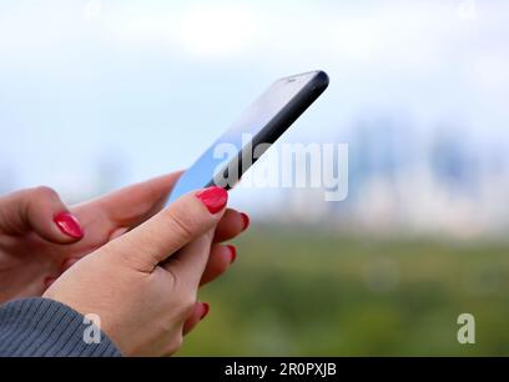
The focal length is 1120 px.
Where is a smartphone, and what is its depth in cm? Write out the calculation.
Pixel: (252, 134)
Edge pixels: (167, 204), (323, 71)
Size in pixels = √((323 − 167)² + (204 − 71)²) = 205 px
Actual size ≈ 11.0 cm
Distance = focal length × actual size ÷ size in pixels = 1120 × 11.0 ÷ 205 = 60.1 cm
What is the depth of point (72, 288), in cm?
54.4
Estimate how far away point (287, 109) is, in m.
0.590
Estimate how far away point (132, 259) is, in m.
0.554
